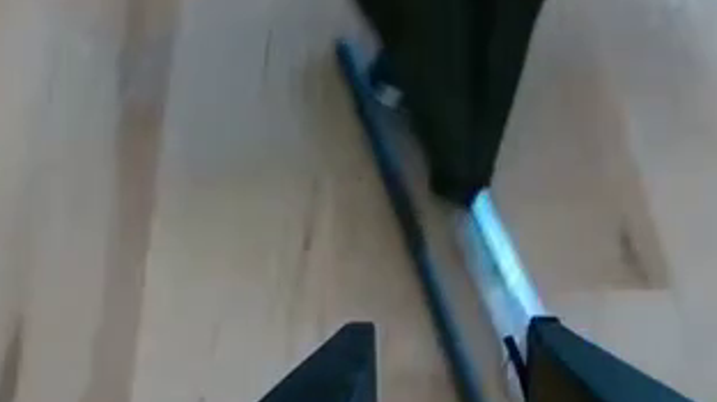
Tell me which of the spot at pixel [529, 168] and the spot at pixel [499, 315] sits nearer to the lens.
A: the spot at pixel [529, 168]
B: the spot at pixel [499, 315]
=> B
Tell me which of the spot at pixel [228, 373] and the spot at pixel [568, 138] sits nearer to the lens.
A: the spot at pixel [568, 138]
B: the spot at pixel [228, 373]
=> B
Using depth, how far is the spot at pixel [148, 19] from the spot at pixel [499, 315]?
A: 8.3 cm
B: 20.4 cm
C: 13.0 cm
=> C
